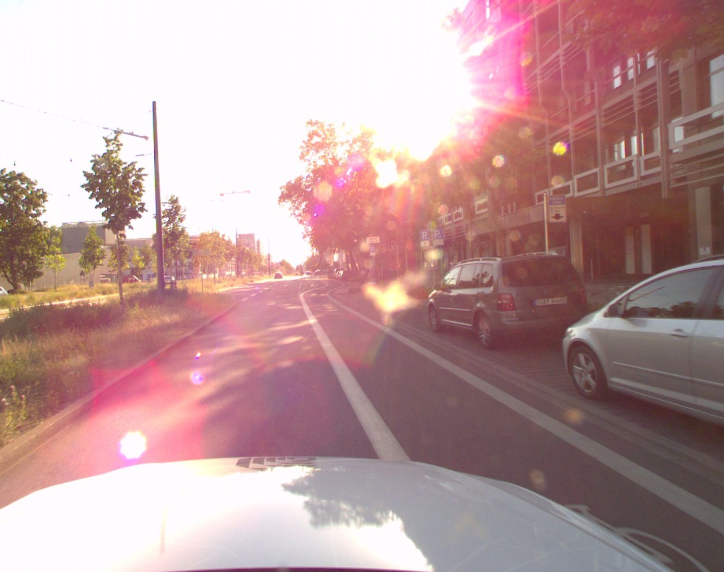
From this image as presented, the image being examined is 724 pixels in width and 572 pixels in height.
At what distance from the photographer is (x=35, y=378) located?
6.19m

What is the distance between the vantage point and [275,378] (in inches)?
283

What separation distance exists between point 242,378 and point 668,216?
2325cm

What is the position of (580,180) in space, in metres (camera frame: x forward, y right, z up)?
(27.90, 10.89, 5.46)

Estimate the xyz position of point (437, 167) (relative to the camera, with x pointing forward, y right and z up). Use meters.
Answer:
(18.57, 2.55, 4.28)

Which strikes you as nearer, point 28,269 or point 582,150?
point 582,150

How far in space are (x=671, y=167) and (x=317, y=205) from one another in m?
35.1

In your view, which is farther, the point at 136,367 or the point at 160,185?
the point at 160,185

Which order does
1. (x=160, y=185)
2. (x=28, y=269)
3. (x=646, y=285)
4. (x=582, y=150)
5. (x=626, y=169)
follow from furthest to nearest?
(x=28, y=269) → (x=582, y=150) → (x=626, y=169) → (x=160, y=185) → (x=646, y=285)

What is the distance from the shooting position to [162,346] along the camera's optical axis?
30.8 feet

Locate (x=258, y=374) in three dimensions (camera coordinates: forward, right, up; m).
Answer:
(7.31, -1.62, -1.33)

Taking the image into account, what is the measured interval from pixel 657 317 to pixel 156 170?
2199 cm

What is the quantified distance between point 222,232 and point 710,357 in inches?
1948

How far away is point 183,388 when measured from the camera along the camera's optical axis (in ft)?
20.7

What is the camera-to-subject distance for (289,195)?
160ft

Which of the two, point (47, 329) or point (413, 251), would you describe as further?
point (413, 251)

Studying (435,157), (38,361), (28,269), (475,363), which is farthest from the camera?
(28,269)

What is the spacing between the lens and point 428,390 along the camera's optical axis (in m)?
6.58

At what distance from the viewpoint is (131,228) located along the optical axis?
1463 centimetres

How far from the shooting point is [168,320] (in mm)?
13642

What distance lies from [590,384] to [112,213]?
44.2ft

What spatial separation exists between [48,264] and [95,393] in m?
68.4

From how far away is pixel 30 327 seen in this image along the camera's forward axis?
10.9 m
